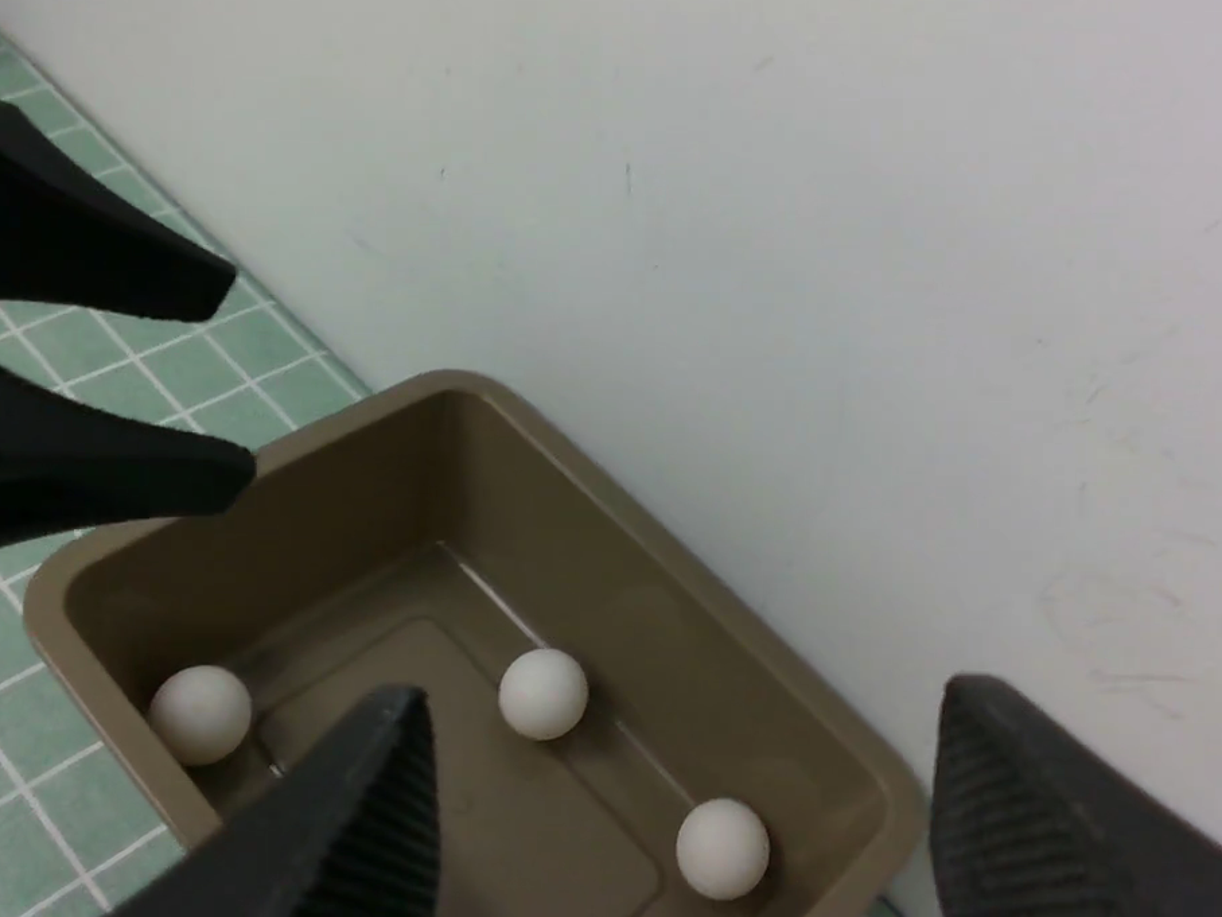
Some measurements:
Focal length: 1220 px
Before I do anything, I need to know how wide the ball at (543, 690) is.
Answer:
42 mm
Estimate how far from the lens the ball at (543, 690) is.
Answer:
582 mm
